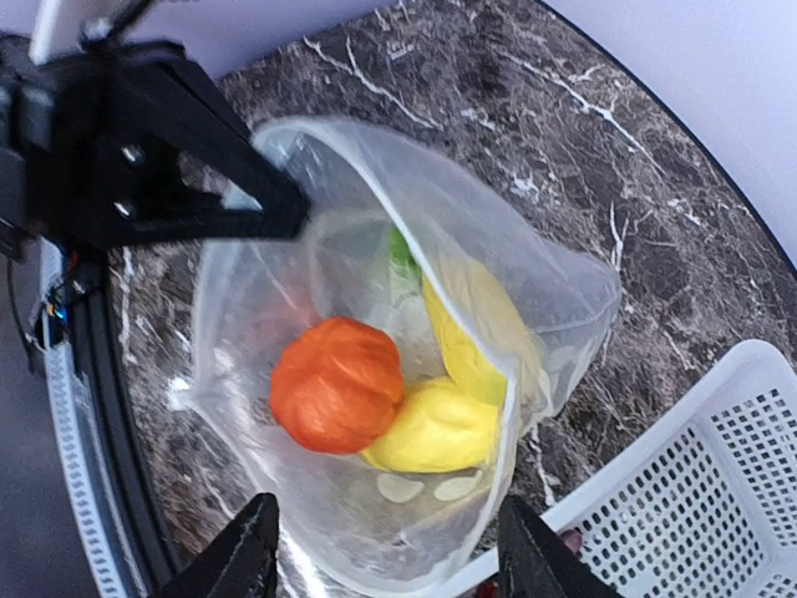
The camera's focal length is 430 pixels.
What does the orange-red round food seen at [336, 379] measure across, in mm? 67 mm
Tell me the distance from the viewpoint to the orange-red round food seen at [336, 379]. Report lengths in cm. 20.6 cm
